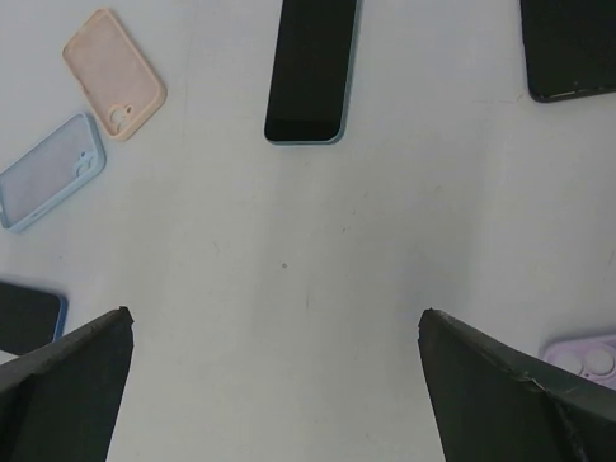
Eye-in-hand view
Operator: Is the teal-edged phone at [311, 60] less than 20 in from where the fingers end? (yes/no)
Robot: Yes
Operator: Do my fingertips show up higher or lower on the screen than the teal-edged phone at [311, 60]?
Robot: Lower
